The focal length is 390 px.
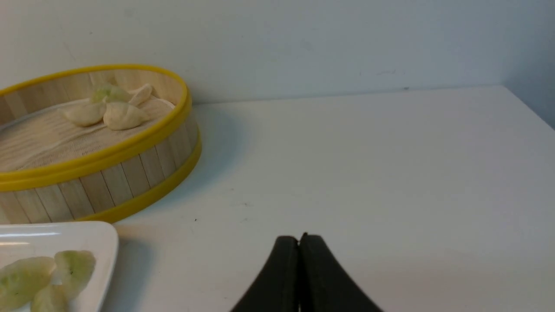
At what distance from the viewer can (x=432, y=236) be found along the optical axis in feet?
1.030

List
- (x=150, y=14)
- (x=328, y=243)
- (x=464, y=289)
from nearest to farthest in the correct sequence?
(x=464, y=289) < (x=328, y=243) < (x=150, y=14)

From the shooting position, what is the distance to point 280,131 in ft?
1.558

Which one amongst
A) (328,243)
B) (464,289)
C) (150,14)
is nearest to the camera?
(464,289)

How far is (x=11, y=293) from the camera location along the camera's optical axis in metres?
0.279

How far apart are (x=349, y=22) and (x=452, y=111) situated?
164 millimetres

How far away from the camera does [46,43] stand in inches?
20.72

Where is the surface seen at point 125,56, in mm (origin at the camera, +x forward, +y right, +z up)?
(535, -207, 140)

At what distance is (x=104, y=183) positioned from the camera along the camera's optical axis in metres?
0.348

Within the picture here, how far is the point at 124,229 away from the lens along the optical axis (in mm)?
357

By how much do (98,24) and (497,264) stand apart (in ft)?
1.685

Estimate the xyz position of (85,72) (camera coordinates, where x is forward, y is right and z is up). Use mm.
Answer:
(518, -253, 115)

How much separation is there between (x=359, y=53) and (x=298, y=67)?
82 mm

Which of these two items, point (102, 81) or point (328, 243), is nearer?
point (328, 243)

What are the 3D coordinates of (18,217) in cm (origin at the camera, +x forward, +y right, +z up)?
(34.2, -22.5, -5.0)

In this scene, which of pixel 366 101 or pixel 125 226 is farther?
pixel 366 101

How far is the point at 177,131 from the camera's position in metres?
0.394

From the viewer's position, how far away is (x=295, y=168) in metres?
0.408

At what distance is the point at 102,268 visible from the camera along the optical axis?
1.001ft

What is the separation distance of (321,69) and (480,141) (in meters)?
0.215

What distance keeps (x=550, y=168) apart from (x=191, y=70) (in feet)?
1.420

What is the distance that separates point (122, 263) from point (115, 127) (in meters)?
0.187
